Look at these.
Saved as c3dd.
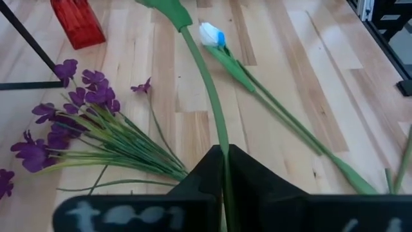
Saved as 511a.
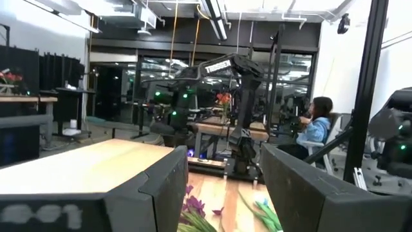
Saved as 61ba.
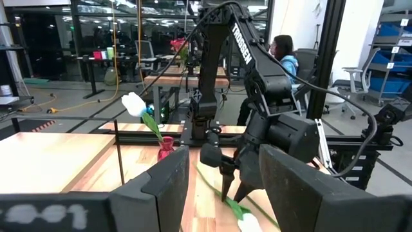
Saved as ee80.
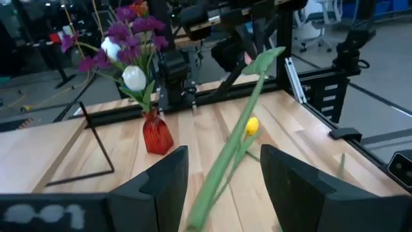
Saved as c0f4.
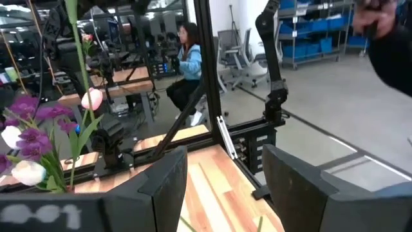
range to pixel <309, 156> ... 201.5 centimetres
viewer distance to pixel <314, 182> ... 6.5 centimetres
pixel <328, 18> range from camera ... 457.5 centimetres
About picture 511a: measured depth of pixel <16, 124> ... 268.0 centimetres
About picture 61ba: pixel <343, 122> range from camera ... 336.1 centimetres
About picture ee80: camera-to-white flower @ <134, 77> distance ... 35.4 centimetres
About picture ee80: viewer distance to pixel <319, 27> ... 347.7 centimetres
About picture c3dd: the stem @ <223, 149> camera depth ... 9.7 centimetres
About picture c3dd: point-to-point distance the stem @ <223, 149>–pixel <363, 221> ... 6.5 centimetres
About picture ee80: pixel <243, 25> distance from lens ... 29.1 centimetres
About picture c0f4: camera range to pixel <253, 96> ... 349.3 centimetres
